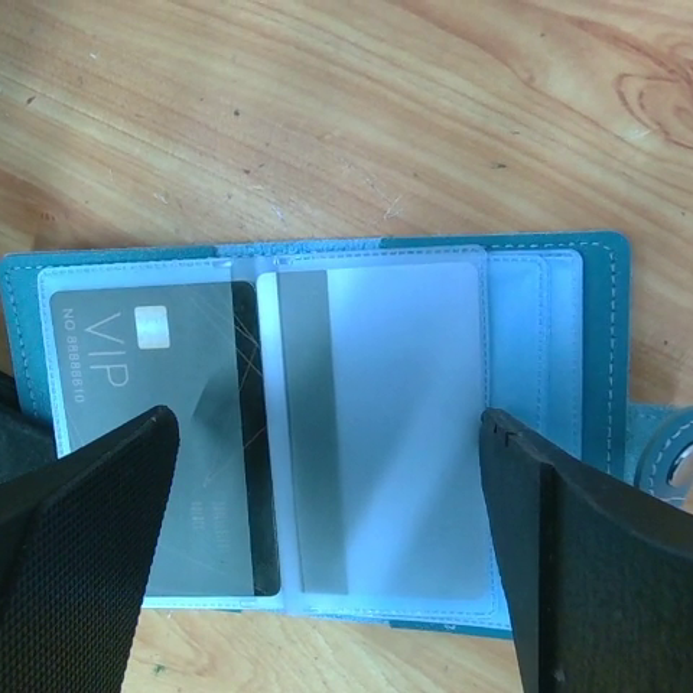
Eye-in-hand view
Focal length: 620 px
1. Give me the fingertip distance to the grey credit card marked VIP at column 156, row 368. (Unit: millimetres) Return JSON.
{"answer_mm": 47}
